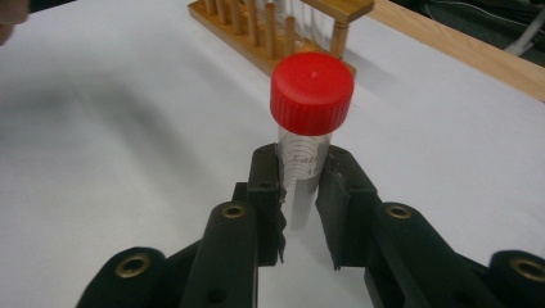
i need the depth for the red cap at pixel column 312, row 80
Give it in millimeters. About 60 millimeters.
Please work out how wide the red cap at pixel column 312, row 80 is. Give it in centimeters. About 1.7 centimeters.
